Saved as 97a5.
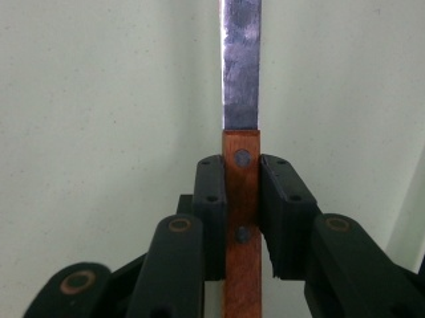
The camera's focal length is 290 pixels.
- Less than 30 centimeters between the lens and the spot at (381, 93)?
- Yes.
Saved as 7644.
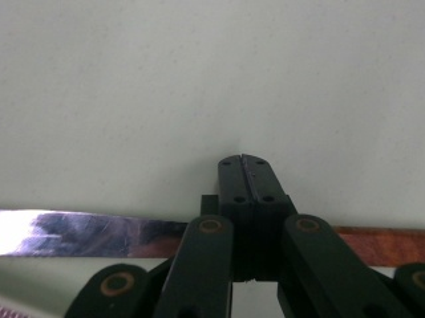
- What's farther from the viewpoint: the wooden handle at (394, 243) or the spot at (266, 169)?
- The wooden handle at (394, 243).
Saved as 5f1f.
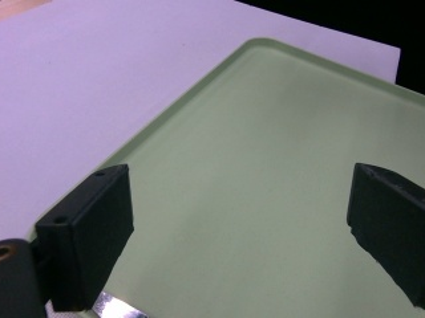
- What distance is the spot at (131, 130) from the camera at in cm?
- 28.6 centimeters.
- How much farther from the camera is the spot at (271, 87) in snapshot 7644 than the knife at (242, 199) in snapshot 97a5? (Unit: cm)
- 3.1 centimeters.
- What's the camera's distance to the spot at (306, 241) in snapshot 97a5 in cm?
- 7.2 centimeters.
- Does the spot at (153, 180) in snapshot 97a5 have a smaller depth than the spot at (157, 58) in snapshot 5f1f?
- Yes.
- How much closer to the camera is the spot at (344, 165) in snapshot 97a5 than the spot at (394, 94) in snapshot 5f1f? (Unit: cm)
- 21.2 centimeters.
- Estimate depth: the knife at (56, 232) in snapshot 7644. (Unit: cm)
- 10.9 centimeters.
